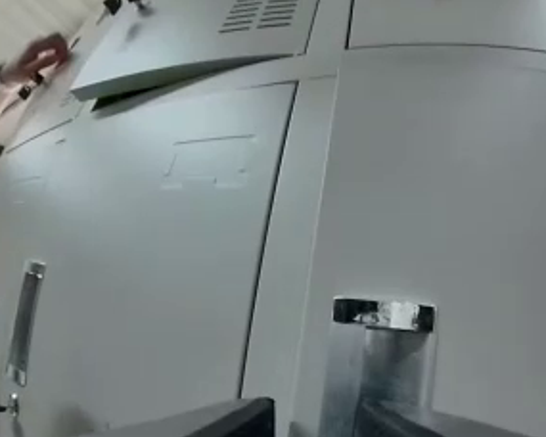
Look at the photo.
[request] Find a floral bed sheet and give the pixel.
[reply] No floral bed sheet in view, so I can't say.
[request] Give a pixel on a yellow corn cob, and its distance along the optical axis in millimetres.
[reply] The camera can't see the yellow corn cob from here.
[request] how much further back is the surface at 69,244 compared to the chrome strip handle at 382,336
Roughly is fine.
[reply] Depth difference is 96 mm.
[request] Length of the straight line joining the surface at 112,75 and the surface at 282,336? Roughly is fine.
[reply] It comes to 304 mm.
